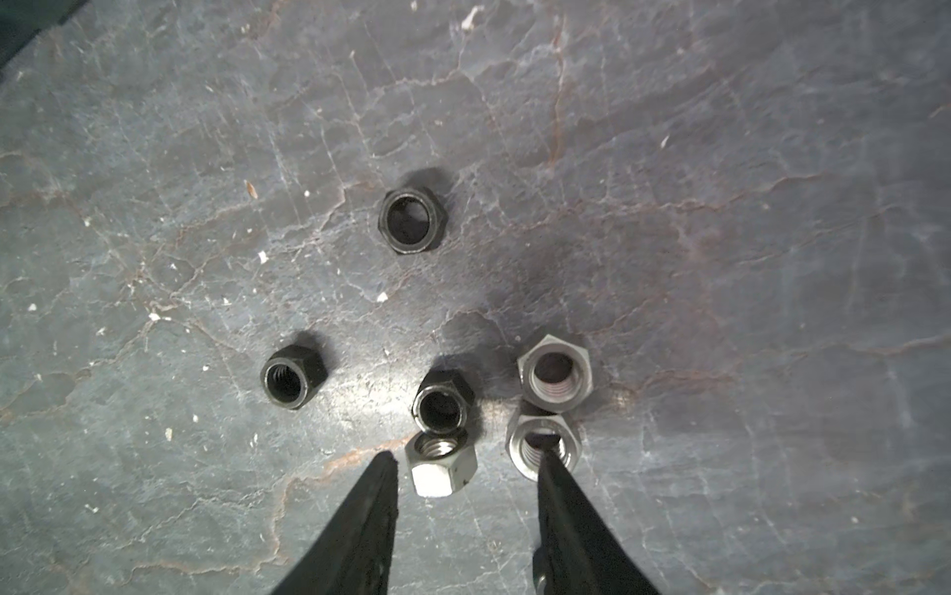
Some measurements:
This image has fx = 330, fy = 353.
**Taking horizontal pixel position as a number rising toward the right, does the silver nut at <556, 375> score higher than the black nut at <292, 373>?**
Yes.

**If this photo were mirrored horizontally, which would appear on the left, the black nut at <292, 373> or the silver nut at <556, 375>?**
The silver nut.

